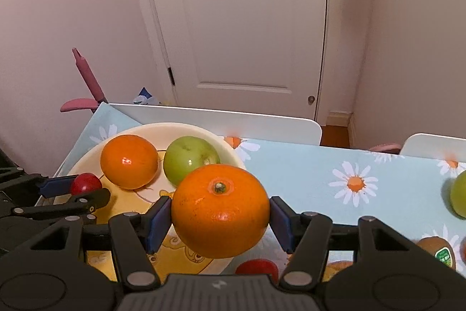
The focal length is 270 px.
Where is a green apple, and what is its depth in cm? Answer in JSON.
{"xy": [188, 152], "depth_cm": 23.8}
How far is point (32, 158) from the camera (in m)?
0.665
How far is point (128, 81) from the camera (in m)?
1.134
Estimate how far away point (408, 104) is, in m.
0.571
